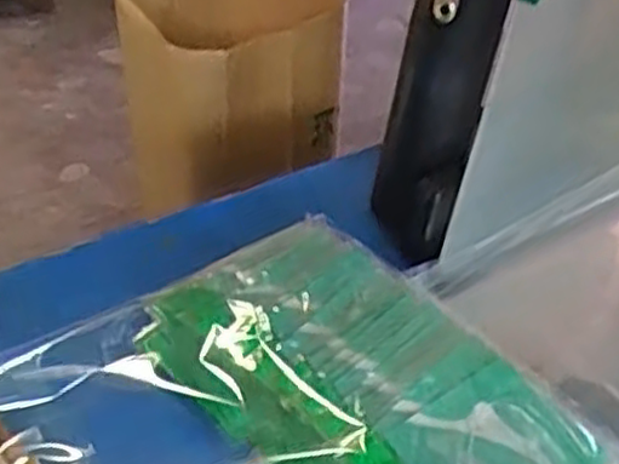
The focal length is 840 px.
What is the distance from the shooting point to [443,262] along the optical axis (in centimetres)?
63.5

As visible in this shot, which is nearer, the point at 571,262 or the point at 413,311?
the point at 413,311

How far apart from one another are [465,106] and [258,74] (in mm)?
472

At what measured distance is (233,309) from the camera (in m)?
0.508

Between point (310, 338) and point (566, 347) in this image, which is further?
point (566, 347)

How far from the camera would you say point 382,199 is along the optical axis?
0.688m

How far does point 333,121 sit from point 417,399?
29.21 inches

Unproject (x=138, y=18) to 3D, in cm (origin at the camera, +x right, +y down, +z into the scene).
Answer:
(-21.9, -27.2, 108.6)

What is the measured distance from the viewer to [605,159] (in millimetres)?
727

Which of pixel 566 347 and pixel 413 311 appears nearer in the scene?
pixel 413 311

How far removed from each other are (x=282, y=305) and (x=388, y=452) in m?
0.114

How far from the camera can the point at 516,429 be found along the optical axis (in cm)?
48.0

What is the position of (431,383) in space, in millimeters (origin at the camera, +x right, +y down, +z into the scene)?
(69, 86, 485)

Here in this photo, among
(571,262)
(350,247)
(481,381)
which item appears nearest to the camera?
(481,381)

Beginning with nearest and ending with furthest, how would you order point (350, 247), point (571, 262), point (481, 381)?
1. point (481, 381)
2. point (350, 247)
3. point (571, 262)

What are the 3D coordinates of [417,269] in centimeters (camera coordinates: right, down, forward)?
(7.7, 2.8, 62.4)

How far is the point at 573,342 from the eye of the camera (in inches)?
24.28

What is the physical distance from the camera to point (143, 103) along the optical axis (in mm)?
1171

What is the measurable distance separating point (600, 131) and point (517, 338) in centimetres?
20.5

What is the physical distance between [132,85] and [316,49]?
0.934 ft

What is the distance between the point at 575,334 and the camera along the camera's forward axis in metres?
0.619

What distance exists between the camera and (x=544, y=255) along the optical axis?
0.647 m

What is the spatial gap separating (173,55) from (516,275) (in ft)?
1.987
